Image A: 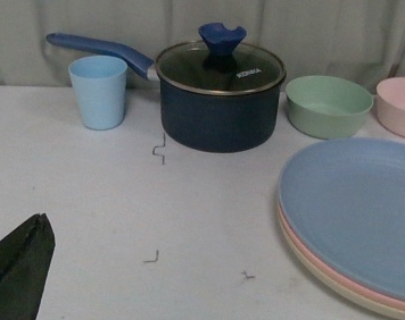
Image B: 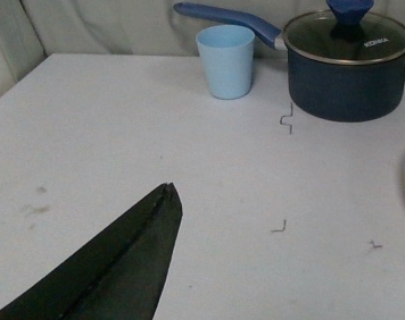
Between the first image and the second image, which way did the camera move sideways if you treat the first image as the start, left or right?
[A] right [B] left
B
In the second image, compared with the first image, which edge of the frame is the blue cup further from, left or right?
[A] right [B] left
B
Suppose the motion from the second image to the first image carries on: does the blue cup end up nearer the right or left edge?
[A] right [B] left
B
